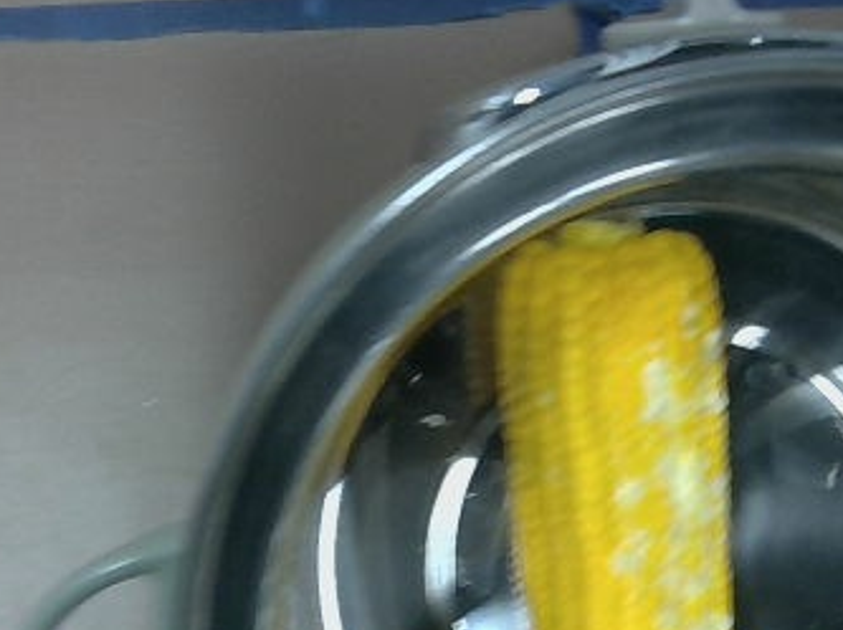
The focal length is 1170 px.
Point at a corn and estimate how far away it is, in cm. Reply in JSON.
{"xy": [611, 365], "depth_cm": 26.6}
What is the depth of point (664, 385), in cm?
26.9
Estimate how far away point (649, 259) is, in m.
0.27
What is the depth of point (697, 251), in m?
0.27
